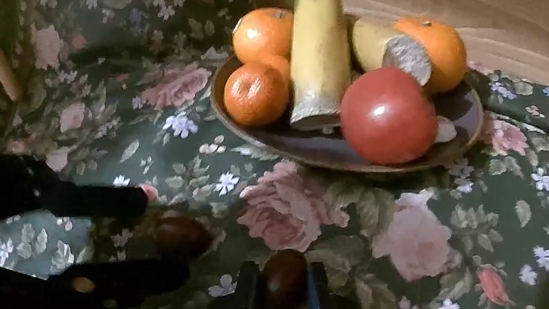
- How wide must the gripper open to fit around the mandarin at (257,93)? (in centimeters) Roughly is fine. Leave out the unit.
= 4
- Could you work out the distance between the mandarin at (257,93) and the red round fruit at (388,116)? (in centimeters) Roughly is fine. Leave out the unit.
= 7
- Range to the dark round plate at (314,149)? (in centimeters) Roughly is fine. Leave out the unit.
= 17
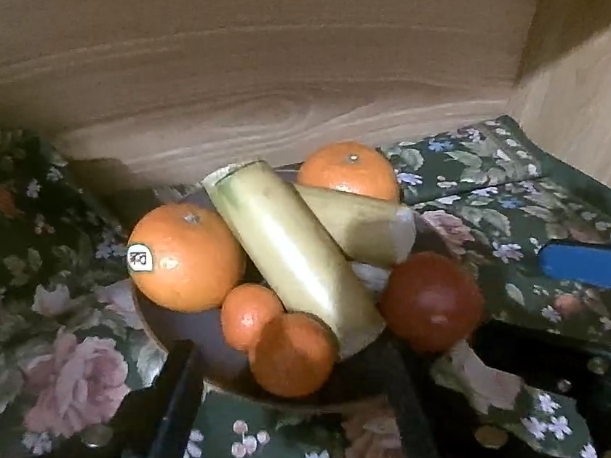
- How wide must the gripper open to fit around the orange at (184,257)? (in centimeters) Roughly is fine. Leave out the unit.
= 6
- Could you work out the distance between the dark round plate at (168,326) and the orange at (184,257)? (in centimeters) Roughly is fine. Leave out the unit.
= 4
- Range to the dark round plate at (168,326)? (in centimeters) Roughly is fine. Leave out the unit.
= 22
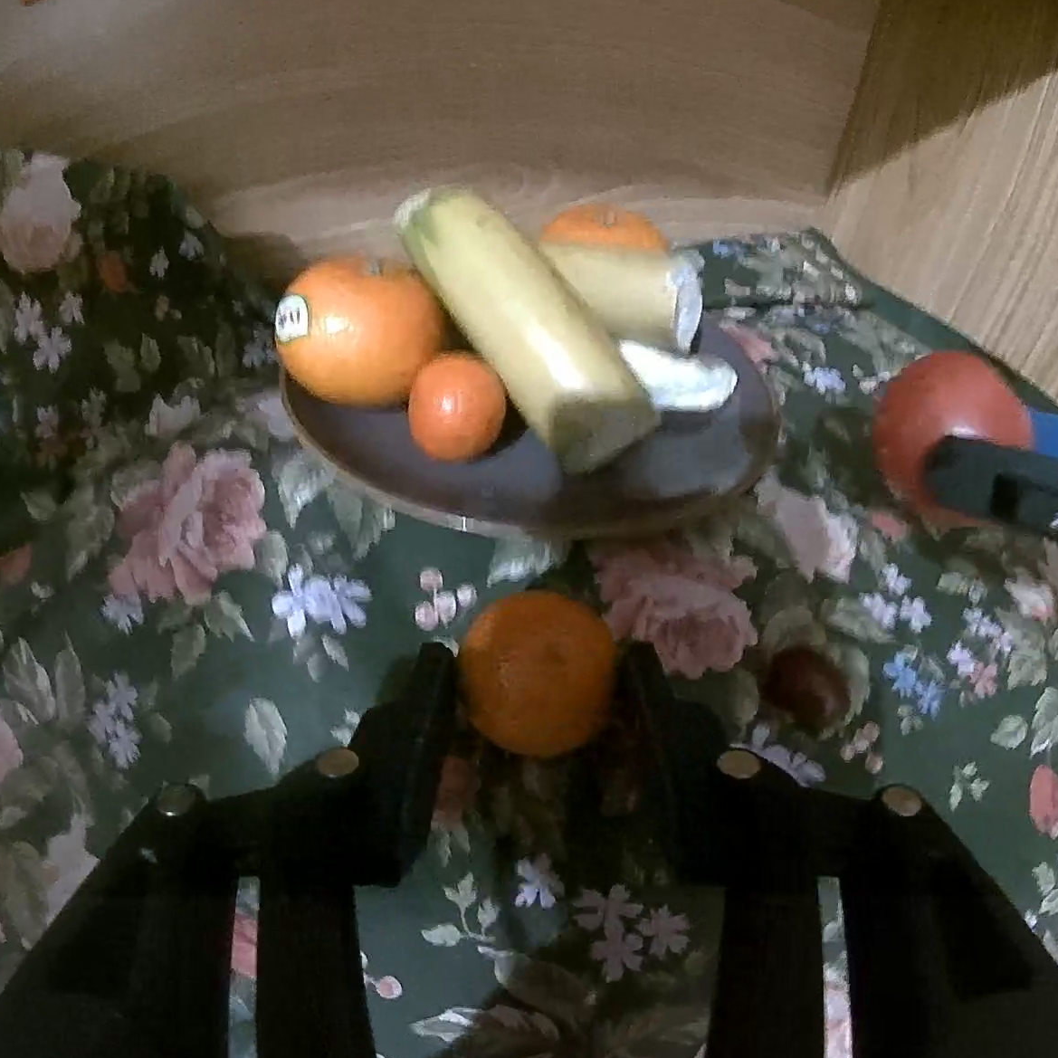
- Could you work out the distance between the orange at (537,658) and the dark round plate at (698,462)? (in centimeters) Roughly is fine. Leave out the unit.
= 11
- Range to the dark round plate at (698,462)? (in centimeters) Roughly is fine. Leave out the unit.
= 19
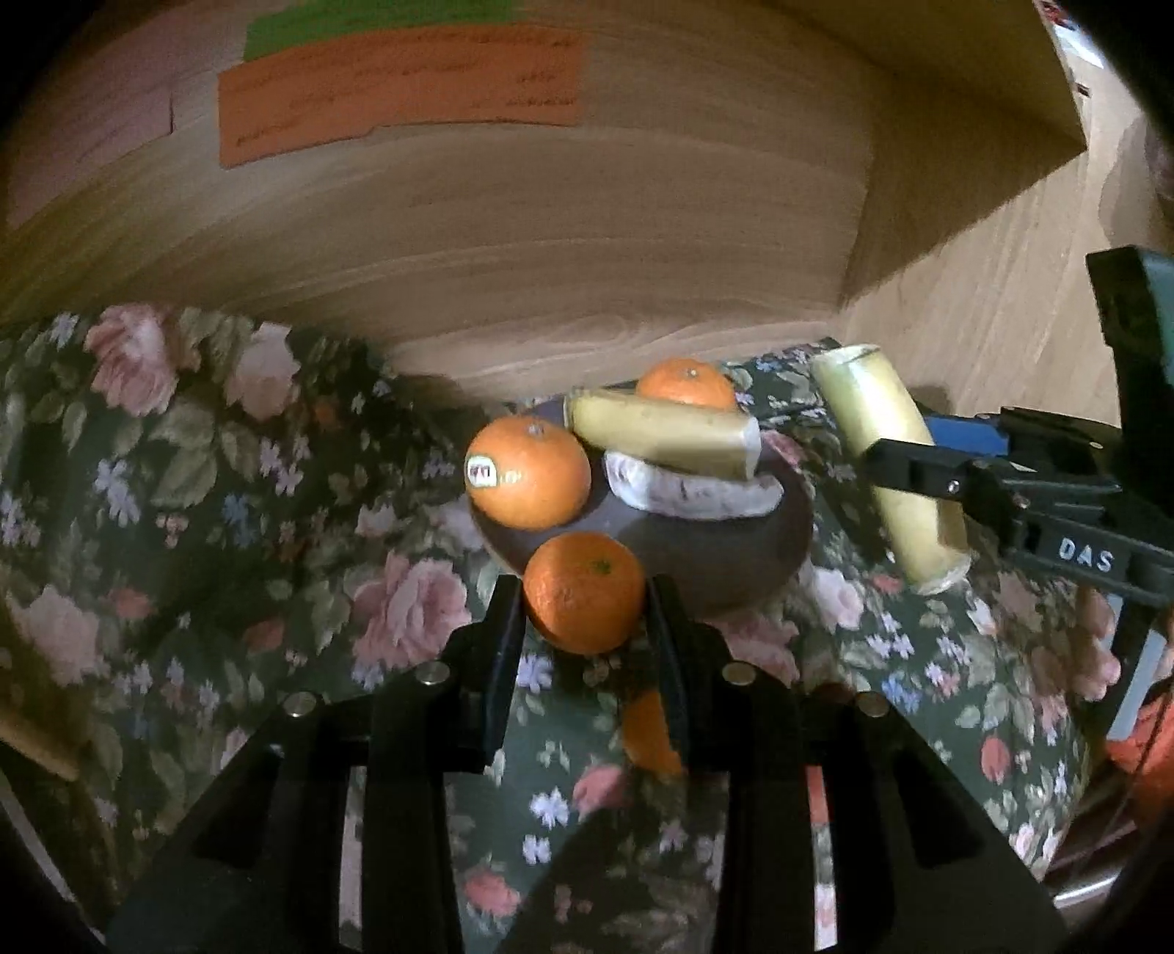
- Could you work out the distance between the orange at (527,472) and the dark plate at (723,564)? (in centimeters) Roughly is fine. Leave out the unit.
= 11
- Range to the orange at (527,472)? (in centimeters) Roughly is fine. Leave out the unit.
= 20
